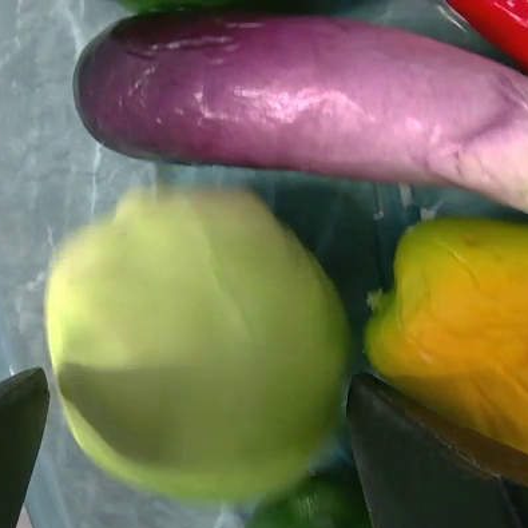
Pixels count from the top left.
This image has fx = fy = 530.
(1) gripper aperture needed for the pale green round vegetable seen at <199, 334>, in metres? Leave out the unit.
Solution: 0.082
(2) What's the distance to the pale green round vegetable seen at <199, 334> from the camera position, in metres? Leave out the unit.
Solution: 0.127
